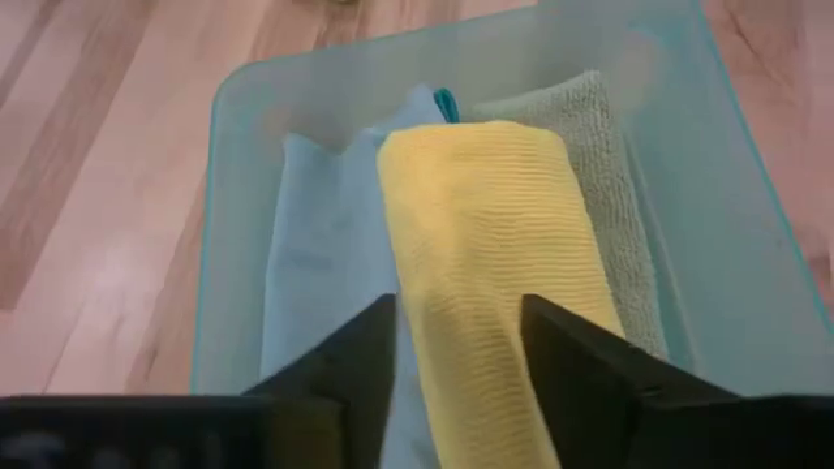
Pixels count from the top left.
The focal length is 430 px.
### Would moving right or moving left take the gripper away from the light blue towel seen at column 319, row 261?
right

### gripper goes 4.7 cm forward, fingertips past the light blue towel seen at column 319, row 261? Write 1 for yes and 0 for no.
0

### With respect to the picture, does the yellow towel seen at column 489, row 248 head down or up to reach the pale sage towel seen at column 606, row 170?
up

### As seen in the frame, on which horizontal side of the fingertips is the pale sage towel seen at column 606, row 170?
right

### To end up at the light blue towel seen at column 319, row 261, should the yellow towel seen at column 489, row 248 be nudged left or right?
left

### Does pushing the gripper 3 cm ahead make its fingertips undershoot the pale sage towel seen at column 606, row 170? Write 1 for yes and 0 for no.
1

